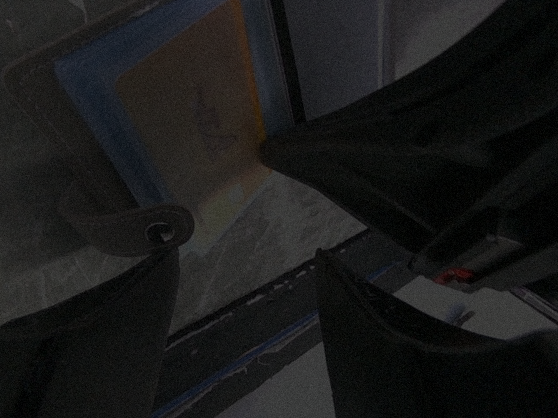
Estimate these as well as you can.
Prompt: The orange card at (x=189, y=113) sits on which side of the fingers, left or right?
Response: Left

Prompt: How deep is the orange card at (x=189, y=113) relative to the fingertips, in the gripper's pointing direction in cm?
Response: 2.7 centimeters

